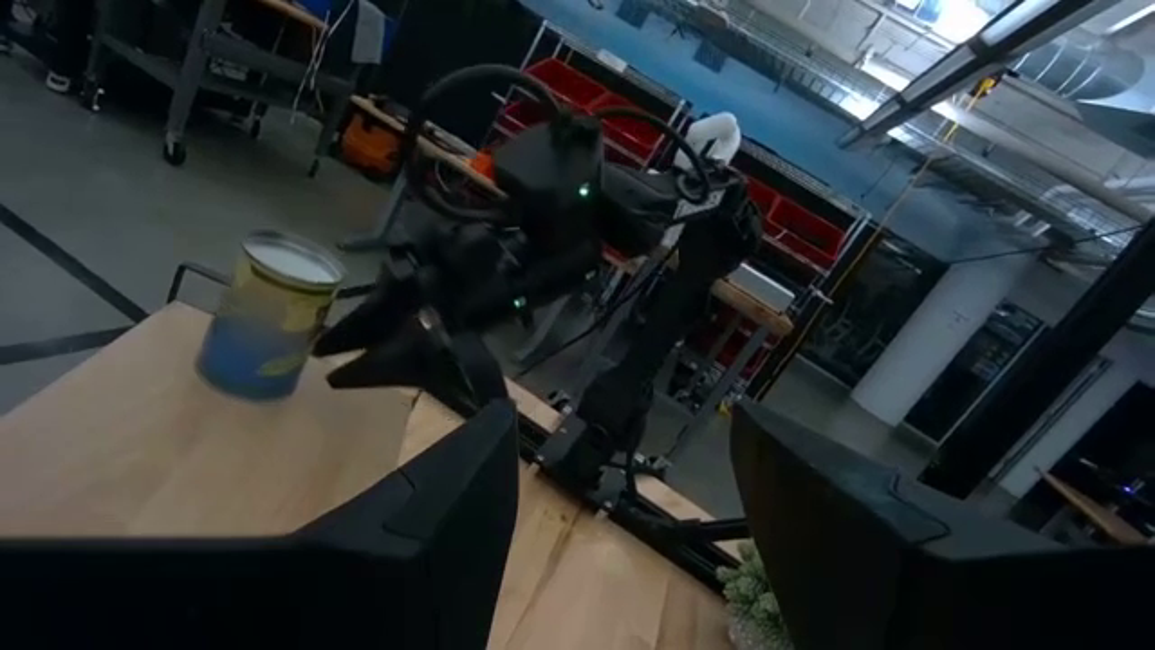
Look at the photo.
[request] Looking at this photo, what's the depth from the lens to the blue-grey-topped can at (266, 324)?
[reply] 37.9 cm or so.
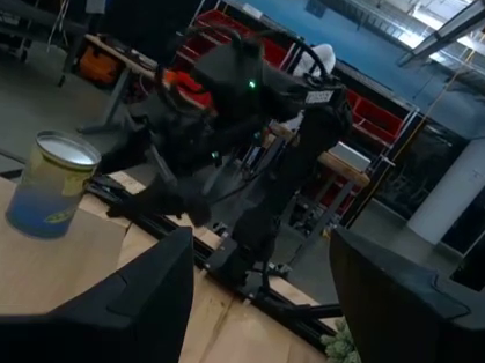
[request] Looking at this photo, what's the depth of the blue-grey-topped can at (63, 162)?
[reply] 37.6 cm or so.
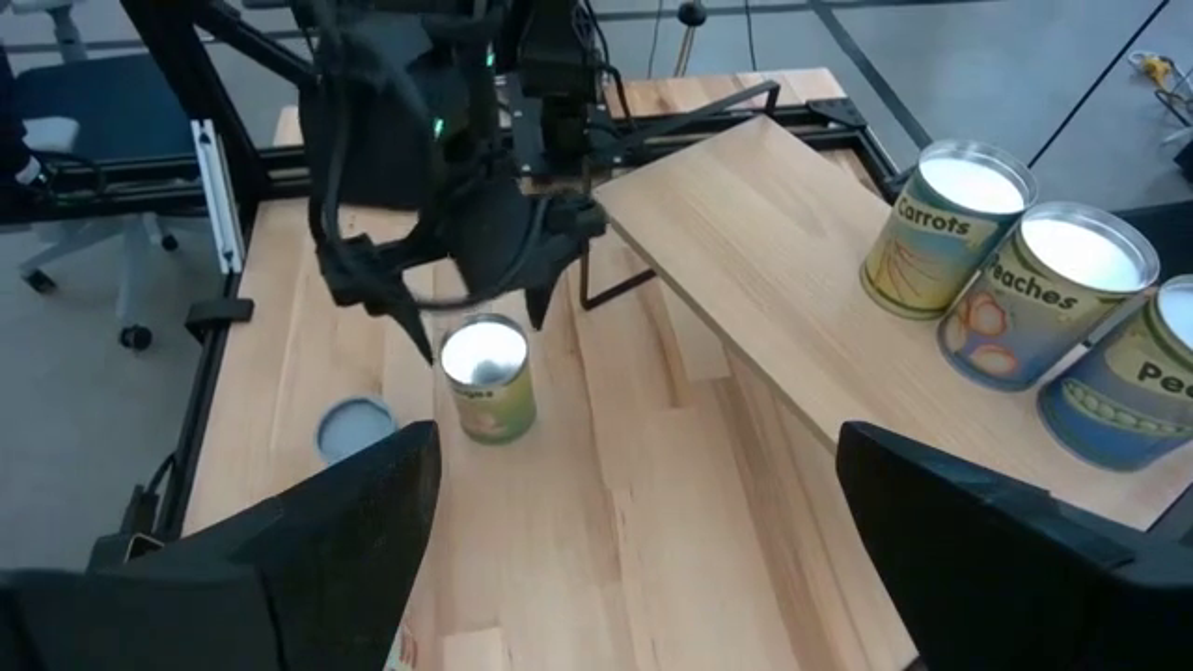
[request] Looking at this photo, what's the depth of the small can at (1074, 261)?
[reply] 32.3 cm or so.
